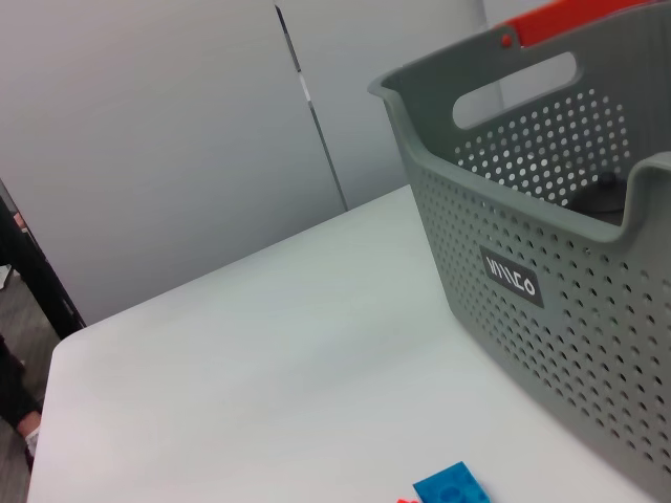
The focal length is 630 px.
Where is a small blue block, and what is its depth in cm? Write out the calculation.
Position in the image: (451, 486)
Edges: (417, 482), (477, 482)
Apparent span = 477 - 417 = 60 px
Actual span ~ 3.2 cm
Distance from the camera = focal length * actual span / apparent span = 630 * 3.2 / 60 = 33.6 cm
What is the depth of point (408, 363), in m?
0.463
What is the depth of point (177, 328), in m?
0.632
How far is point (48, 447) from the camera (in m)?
0.519
